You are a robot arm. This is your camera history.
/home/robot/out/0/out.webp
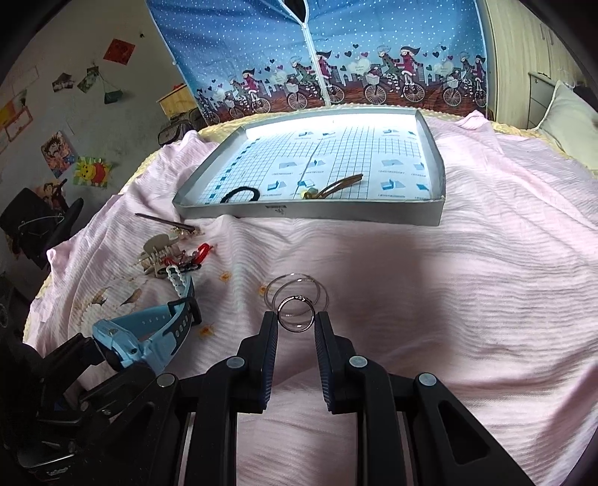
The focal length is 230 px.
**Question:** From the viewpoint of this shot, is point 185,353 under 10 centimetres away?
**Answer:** No.

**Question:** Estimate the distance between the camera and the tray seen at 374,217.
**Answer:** 20.2 centimetres.

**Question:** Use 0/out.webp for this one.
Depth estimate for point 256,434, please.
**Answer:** 11.6 centimetres.

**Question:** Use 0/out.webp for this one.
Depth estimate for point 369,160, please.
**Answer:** 26.8 centimetres.

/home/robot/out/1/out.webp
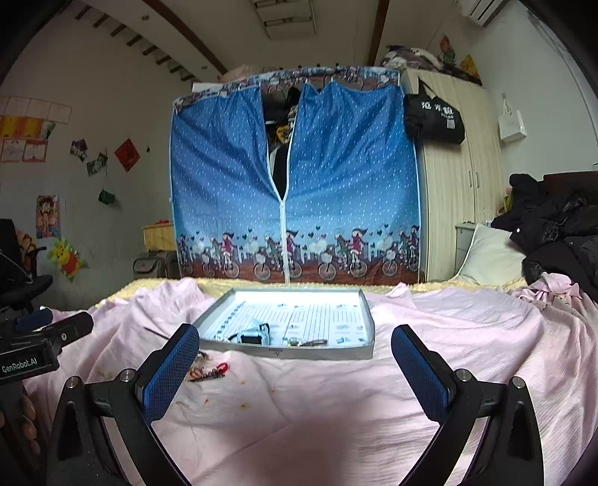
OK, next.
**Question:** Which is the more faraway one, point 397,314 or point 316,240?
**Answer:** Point 316,240.

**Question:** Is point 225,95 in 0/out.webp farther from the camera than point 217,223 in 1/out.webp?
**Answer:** No.

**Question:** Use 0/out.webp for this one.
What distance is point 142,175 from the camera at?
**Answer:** 43.5 centimetres.

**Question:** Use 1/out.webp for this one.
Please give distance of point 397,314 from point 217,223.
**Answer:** 114.4 centimetres.

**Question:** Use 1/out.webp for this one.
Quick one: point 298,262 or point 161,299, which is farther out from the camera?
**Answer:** Point 298,262.

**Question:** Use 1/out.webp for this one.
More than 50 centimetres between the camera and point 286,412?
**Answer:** No.

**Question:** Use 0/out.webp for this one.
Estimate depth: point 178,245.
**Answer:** 27.7 centimetres.

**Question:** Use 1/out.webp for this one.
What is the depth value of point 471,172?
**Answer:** 104.2 centimetres.

